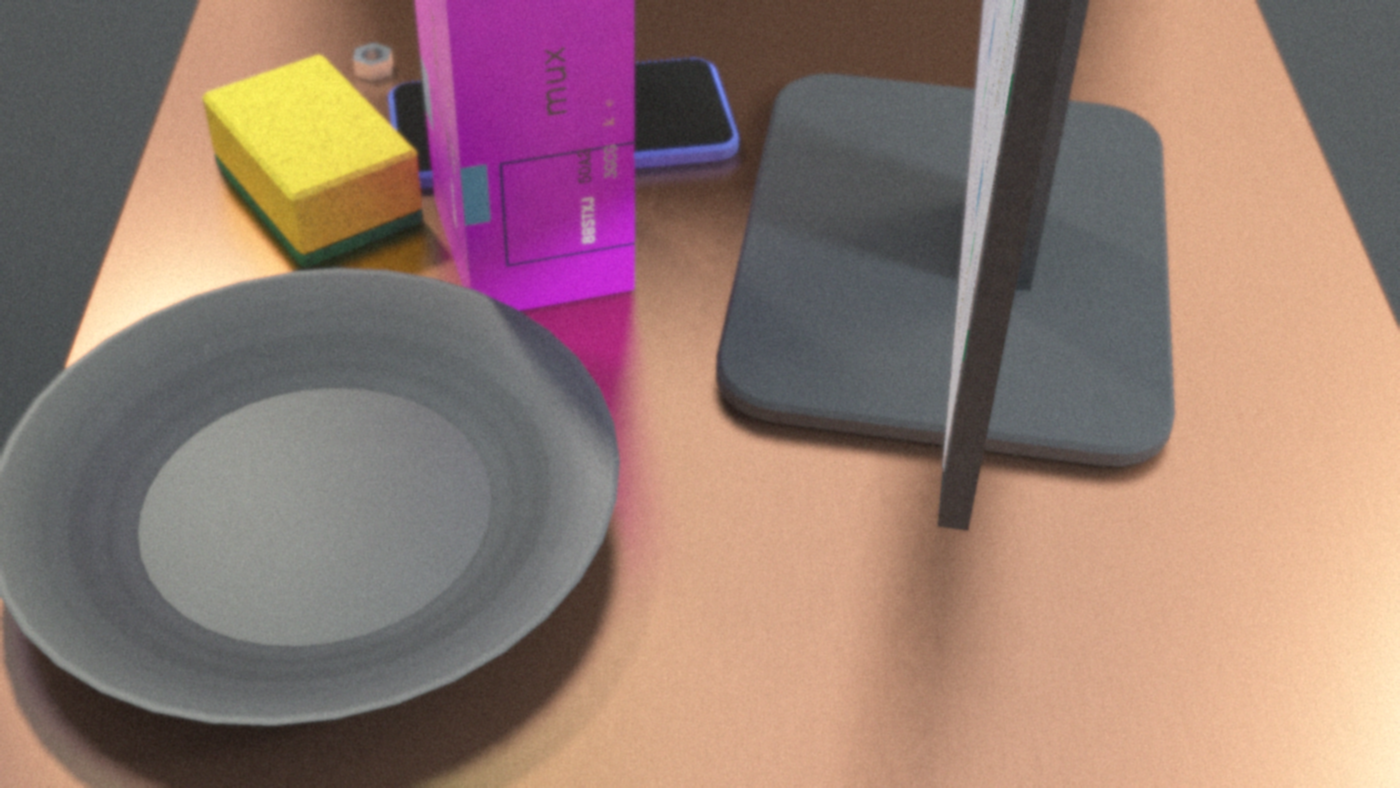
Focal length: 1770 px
The direct distance between the plate at (304,496) and the sponge at (314,159) works out to 6.1 inches.
The depth of the nut at (373,61) exceeds that of the plate at (304,496) by 7.3 inches.
The monitor at (890,260) lies at a distance from the nut at (373,61) of about 10.3 inches.
